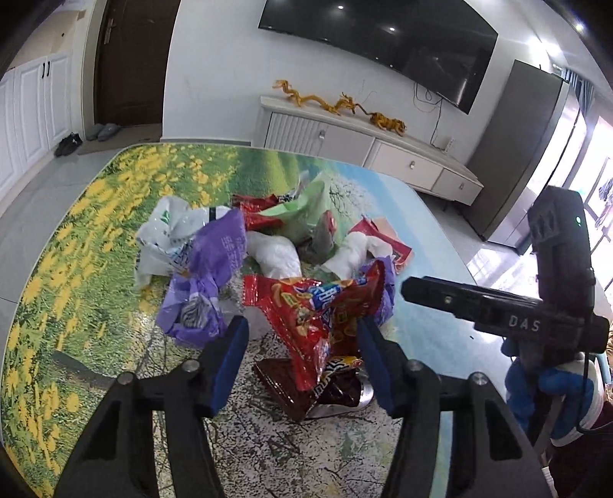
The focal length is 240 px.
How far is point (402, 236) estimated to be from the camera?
1.022 ft

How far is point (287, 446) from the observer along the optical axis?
11.6cm

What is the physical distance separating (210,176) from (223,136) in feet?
4.003

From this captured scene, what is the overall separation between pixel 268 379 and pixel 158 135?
1.900 metres

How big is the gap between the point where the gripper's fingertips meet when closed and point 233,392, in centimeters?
7.1

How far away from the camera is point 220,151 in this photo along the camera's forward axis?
351 millimetres

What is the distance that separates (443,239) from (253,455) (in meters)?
0.393

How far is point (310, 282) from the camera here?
0.133 metres

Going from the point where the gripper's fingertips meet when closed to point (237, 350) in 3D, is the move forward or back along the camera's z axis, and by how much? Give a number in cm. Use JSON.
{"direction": "back", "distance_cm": 3.4}

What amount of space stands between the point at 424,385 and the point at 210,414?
0.073 meters

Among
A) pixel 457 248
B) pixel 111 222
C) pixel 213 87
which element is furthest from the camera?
pixel 457 248

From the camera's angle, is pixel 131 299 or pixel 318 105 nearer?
pixel 131 299

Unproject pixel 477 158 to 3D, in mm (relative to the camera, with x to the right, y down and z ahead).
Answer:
(1573, -901, 1553)

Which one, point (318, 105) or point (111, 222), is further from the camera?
point (318, 105)

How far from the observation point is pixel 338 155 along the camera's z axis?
1200 millimetres

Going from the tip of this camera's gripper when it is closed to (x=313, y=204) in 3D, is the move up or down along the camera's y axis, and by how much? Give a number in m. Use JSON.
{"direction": "up", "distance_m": 0.081}

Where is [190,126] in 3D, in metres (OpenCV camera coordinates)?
(-0.696, -0.812, 1.164)

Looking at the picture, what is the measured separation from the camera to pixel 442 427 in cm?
13.9

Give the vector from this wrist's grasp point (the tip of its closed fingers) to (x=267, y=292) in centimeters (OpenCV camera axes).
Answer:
(-2.0, -1.5, 0.1)

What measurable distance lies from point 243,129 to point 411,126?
1.172 meters

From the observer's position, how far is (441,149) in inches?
60.82

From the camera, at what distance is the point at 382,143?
1.173m

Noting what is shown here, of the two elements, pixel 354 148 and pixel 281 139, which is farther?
pixel 354 148

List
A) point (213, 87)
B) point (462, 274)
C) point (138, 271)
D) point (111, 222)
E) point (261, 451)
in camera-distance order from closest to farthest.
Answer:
point (261, 451)
point (138, 271)
point (111, 222)
point (462, 274)
point (213, 87)

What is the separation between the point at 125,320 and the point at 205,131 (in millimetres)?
1434

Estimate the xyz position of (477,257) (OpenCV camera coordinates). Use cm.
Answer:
(127.7, -0.8, 137.5)

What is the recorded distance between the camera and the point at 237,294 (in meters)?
0.187
